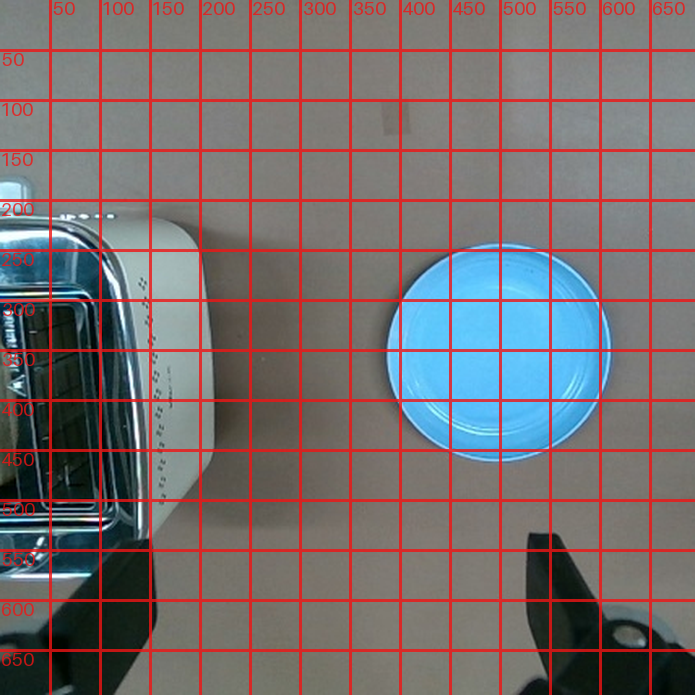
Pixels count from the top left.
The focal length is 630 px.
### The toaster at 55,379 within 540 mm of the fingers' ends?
yes

